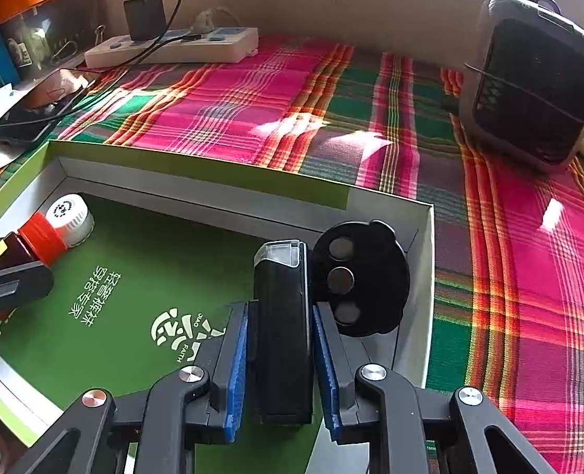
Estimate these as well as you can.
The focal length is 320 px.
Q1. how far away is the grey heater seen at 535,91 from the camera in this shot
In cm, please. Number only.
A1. 17.1

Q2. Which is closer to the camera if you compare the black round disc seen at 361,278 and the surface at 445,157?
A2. black round disc seen at 361,278

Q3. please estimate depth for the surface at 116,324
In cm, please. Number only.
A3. 12.9

